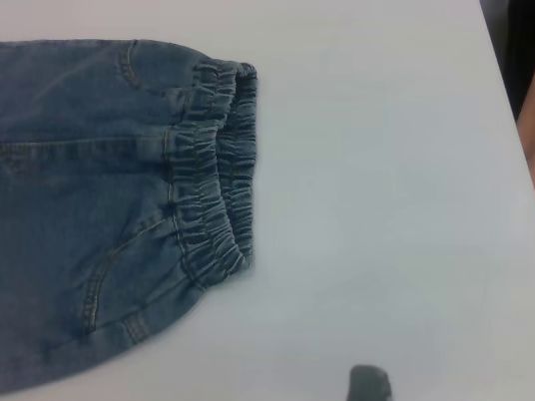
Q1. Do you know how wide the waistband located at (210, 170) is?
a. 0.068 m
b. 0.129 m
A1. a. 0.068 m

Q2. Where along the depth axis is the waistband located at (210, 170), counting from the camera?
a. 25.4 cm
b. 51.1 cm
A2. b. 51.1 cm

